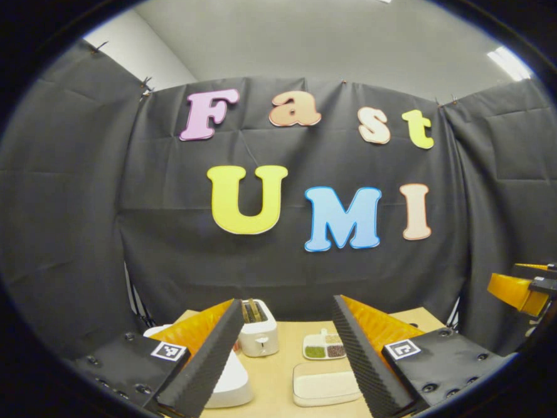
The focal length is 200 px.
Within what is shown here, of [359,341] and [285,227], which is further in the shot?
[285,227]

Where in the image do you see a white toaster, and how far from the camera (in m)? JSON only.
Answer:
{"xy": [259, 332], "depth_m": 0.541}

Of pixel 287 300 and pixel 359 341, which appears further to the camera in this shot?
pixel 287 300

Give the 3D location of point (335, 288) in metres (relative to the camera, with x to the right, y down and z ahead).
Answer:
(0.278, 0.447, 0.893)

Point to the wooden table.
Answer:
(274,408)

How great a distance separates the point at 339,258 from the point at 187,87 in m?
1.431

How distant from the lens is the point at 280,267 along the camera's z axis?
0.894 m

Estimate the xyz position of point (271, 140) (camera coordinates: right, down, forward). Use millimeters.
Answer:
(-34, -379, 922)

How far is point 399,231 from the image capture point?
34.89 inches

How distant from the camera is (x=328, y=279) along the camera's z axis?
2.935 feet

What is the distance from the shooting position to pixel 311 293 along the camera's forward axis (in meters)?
0.896

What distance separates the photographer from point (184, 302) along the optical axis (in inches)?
33.98

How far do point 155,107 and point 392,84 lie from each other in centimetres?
267.1

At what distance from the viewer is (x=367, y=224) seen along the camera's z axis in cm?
89.5

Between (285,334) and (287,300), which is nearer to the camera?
(285,334)

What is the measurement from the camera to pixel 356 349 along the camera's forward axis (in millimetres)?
79

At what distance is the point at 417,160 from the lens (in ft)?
2.967

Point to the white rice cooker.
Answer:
(231, 383)

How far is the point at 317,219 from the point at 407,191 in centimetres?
52.0

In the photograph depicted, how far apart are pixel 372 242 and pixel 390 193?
0.975 ft
